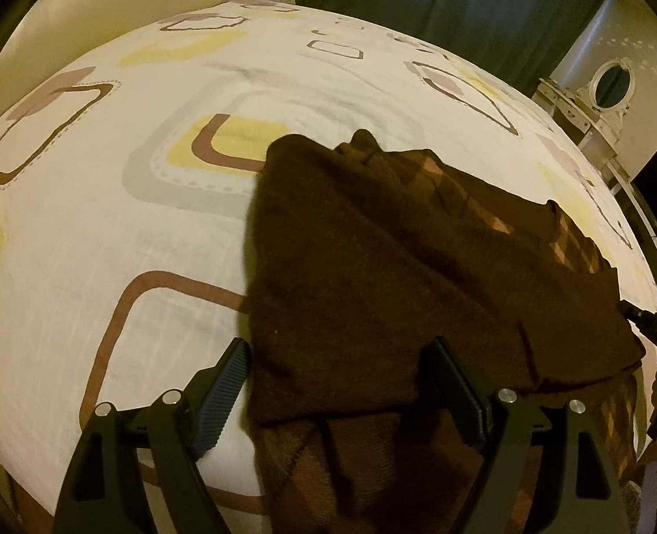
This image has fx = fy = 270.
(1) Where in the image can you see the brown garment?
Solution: (381, 292)
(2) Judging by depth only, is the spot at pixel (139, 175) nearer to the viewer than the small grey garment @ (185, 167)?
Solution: not found
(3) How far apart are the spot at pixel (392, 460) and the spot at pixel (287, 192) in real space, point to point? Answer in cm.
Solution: 13.0
